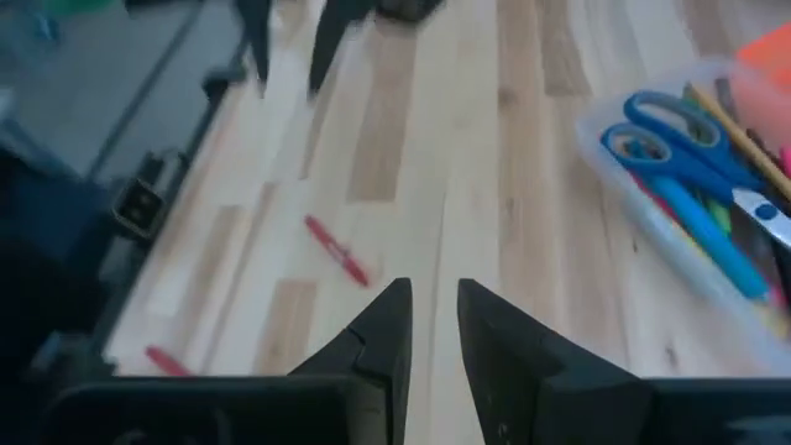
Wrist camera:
(1) Compute the lateral displacement of the red pen at [339, 252] from the center of the fingertips.
Solution: Left by 6 centimeters
(2) How much approach distance remains between the fingertips and the red pen at [339, 252]?
Solution: 21 centimeters
